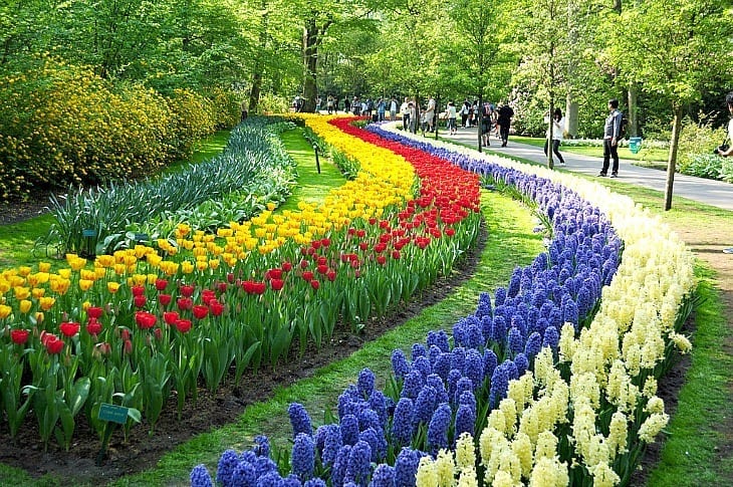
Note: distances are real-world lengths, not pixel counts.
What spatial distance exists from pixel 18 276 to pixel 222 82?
985 inches

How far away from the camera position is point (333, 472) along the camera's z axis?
255 centimetres

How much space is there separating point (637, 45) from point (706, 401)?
752 centimetres

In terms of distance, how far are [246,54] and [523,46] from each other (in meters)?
13.0

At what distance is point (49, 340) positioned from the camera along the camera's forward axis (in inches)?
137

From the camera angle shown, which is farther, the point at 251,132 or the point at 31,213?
the point at 251,132

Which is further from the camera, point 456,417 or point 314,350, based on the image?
point 314,350

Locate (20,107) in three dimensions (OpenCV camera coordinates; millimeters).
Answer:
(-4834, -1894, 10305)

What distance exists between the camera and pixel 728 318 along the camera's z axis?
6.25 meters

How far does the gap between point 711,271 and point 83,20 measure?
12.7m

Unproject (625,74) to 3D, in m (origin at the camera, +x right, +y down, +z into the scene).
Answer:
(4.17, -2.72, 11.90)

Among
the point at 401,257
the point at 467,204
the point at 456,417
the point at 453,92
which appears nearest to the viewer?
the point at 456,417

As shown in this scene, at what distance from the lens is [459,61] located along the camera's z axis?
71.9 feet

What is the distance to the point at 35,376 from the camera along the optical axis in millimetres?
3572

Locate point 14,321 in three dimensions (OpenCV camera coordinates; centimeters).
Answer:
(-194, 43, 406)

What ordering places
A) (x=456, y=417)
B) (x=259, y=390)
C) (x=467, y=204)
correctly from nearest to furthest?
(x=456, y=417), (x=259, y=390), (x=467, y=204)

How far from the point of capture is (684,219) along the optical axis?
11.0 m

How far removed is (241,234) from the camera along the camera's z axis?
5.43 metres

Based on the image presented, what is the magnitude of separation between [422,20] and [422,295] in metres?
22.7

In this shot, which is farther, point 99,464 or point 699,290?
point 699,290

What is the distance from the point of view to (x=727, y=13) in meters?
10.3

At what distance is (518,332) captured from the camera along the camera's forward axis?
13.2ft

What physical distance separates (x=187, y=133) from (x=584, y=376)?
1544 cm
